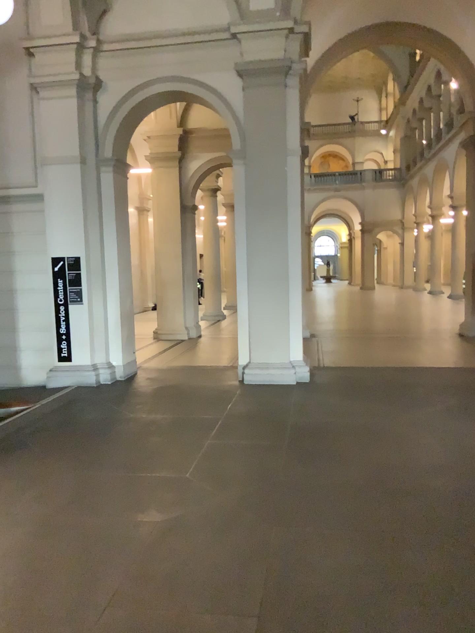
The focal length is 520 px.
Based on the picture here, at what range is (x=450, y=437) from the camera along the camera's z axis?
4.61 metres

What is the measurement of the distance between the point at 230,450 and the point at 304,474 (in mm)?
809

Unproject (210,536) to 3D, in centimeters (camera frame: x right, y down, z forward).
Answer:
(-15, 133, 305)

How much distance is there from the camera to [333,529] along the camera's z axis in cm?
310

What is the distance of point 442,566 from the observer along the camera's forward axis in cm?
271

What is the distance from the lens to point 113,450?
4.57m

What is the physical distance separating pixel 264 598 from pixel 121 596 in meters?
0.69

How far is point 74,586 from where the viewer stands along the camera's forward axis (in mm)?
2609

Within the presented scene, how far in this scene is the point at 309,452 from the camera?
14.4 ft

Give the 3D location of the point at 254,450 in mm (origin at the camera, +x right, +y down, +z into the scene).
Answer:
(157, 1203, 4477)

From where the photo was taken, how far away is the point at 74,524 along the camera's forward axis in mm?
3244

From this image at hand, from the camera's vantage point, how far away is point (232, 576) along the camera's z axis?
2.66m

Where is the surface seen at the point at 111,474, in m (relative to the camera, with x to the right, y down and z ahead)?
(-0.96, 1.27, 4.02)

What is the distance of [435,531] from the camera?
3.05 m
